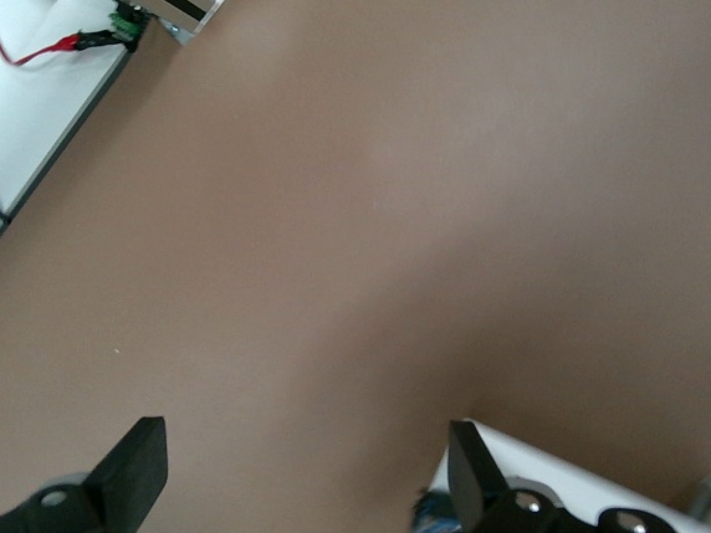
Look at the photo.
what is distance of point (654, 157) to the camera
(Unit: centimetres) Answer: Looks like 35.8 centimetres.
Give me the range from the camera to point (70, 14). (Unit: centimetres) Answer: The depth is 45.7 centimetres.
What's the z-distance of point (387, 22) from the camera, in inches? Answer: 15.7 inches or so.
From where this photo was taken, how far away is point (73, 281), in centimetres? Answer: Depth: 51.6 centimetres.
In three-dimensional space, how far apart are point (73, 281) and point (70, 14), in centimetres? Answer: Estimated: 27.2 centimetres.
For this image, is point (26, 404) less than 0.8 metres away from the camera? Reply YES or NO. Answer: YES
